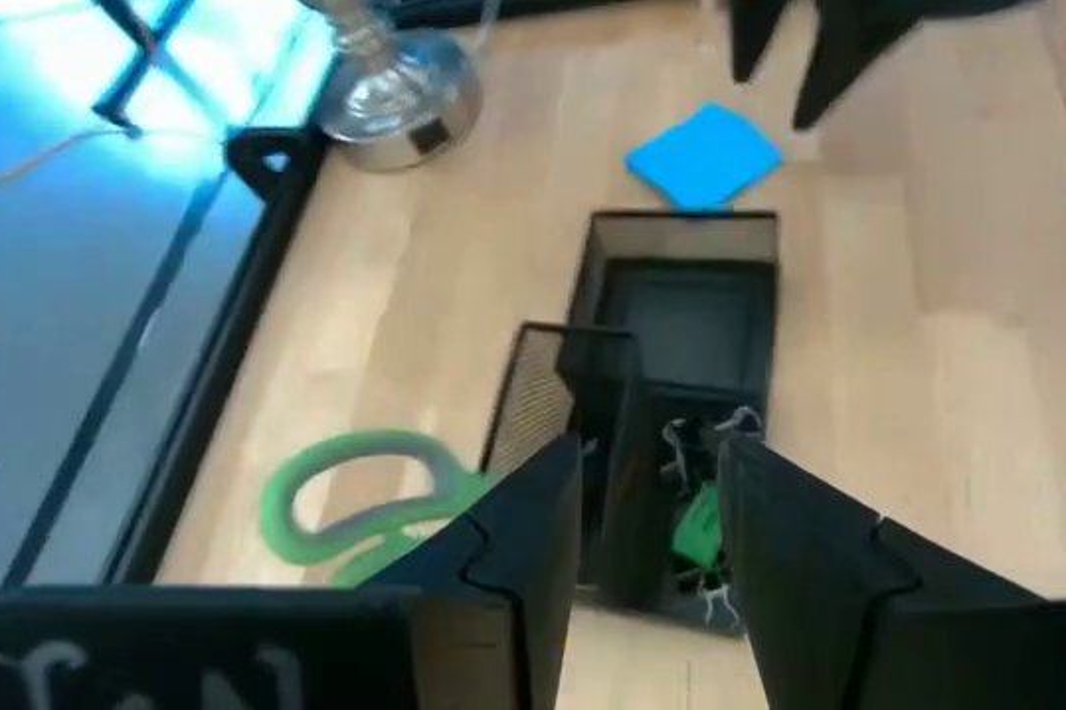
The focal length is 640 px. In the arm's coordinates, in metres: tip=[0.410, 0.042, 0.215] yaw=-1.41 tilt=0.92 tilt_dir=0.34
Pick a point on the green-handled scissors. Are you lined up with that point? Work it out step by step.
Green-handled scissors: at (305, 544)
Spot straight below the gripper: (714, 649)
Offset right in the image ≈ -0.102 m
Offset up in the image ≈ 0.008 m
Image right, in the arm's axes = (cos(yaw), sin(yaw)) = (cos(-1.41), sin(-1.41)) = (0.160, -0.987)
Image up, in the arm's axes = (-sin(yaw), cos(yaw)) = (0.987, 0.160)
Move = offset right × image right + offset up × image up = -0.102 × (0.160, -0.987) + 0.008 × (0.987, 0.160) = (-0.008, 0.102) m
Goal = tip + move = (0.410, 0.042) + (-0.008, 0.102) = (0.402, 0.144) m
Length of the move = √((-0.008)² + 0.102²) = 0.102 m
Lined up (within 0.02 m)? 0.102 ≥ 0.02, so no
